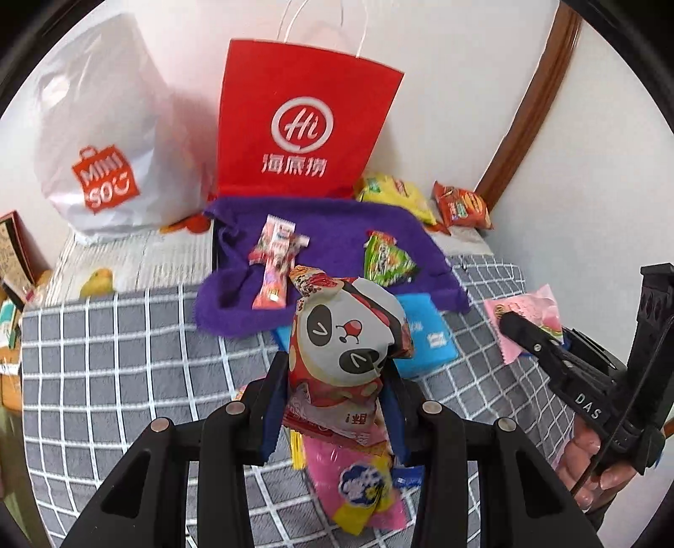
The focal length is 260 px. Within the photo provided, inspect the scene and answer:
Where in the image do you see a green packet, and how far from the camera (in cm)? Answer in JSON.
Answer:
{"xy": [386, 261], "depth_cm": 34.2}

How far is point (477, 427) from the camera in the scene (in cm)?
6.7

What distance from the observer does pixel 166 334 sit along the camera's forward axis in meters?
0.23

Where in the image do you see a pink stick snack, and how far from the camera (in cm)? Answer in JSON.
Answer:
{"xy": [276, 261], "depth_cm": 28.5}

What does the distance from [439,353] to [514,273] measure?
0.45 m

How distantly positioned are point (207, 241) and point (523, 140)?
784 millimetres

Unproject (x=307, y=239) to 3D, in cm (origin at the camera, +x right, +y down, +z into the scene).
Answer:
(-3.5, -7.5, 35.7)

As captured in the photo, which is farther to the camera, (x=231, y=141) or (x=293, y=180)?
(x=293, y=180)

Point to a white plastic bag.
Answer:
(105, 139)

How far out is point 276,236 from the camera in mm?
301

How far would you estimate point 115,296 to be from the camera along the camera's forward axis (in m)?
0.22

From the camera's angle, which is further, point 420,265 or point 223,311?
point 420,265

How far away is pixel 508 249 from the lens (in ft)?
2.01

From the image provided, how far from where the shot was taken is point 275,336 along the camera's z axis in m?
0.27

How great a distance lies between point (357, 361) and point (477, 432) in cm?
4.9

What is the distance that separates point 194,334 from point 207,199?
237 mm

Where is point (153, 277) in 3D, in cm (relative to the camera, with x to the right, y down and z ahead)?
(-22.6, -1.9, 27.1)

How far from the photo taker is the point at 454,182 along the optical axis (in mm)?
609

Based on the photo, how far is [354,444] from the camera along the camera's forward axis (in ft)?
0.35

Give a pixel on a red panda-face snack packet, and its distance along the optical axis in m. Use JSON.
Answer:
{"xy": [346, 337], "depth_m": 0.092}

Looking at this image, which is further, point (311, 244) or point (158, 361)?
point (311, 244)

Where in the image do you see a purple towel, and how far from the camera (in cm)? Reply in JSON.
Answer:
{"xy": [337, 228], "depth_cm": 41.1}

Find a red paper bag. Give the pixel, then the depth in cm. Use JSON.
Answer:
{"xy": [303, 122], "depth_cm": 29.3}
